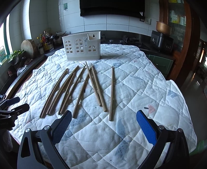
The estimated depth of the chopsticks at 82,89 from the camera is 236 mm.
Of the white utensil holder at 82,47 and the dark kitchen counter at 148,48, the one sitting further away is the dark kitchen counter.
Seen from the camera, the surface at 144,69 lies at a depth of 331 mm.
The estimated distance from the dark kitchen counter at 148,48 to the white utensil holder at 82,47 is 756 mm.
